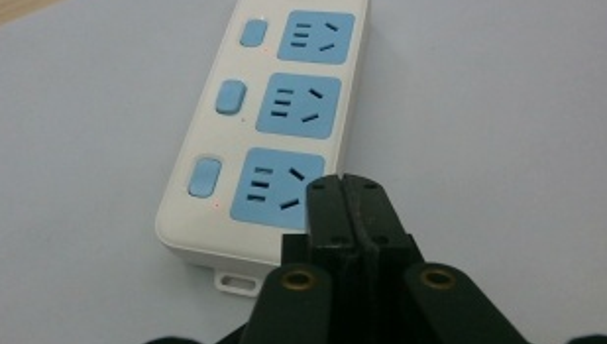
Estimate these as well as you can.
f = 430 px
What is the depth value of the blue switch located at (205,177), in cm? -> 18.3 centimetres
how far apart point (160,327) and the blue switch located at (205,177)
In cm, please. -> 6.8 centimetres
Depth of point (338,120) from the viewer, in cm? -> 18.8 centimetres
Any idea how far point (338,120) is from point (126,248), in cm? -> 11.7 centimetres
